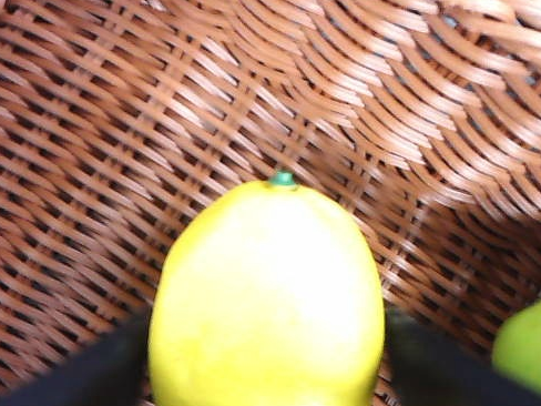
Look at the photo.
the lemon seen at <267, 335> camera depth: 10 centimetres.
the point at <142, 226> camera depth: 15 centimetres.
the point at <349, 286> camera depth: 11 centimetres.
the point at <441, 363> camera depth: 10 centimetres.
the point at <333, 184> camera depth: 16 centimetres.
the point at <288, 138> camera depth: 15 centimetres.
